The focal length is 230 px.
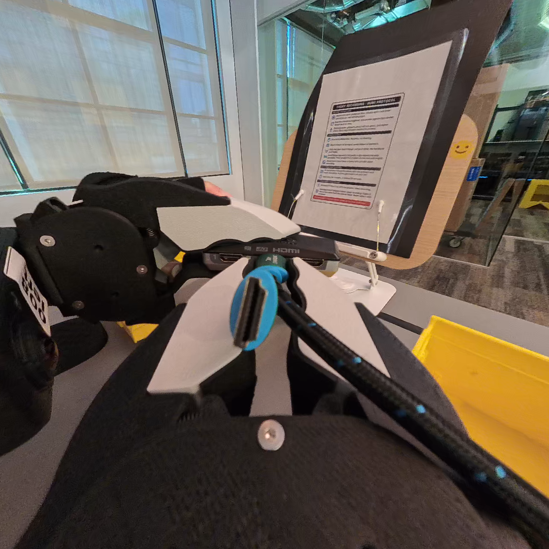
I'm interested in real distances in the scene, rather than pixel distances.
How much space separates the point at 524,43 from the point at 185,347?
701.5cm

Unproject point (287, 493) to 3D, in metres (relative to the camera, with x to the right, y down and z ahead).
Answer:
(0.002, 0.040, 0.042)

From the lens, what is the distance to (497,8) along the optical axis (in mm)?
335

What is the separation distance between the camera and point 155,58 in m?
2.46

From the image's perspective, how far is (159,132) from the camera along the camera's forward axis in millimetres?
2680

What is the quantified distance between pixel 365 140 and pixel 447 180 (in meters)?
0.15

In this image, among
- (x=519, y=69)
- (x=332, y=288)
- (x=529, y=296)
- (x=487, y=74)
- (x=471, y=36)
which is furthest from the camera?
(x=519, y=69)

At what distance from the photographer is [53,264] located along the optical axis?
0.12 meters

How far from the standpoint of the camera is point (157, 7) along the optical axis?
7.725ft

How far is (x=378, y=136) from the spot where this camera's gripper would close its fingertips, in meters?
0.37

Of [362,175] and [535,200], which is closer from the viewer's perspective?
[362,175]

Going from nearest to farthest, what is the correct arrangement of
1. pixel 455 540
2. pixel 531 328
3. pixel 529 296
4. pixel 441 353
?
pixel 455 540 < pixel 441 353 < pixel 531 328 < pixel 529 296

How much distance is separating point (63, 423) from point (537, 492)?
0.42m

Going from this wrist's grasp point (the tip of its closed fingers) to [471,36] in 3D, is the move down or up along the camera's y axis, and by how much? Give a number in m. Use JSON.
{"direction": "up", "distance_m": 0.339}

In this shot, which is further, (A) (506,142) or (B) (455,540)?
(A) (506,142)

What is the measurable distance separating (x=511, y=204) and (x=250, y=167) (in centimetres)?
318.9

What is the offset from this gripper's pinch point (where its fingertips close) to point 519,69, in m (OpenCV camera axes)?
(4.182, -3.500, 3.786)

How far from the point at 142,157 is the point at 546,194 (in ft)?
20.50

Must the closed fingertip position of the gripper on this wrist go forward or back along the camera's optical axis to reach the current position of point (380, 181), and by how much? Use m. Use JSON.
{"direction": "forward", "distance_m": 0.243}

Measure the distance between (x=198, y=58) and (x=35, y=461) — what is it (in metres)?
3.83

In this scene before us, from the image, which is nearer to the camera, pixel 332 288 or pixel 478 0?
pixel 332 288

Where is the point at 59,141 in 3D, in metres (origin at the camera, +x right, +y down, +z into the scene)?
(-1.966, -1.218, 2.108)

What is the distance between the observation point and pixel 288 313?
0.263 ft

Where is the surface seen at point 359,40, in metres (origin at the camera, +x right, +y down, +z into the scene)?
(0.169, -0.464, 0.457)

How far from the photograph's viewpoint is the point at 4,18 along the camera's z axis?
1721 millimetres

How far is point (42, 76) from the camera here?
193.2 cm

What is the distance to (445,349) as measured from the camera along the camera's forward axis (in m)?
0.30
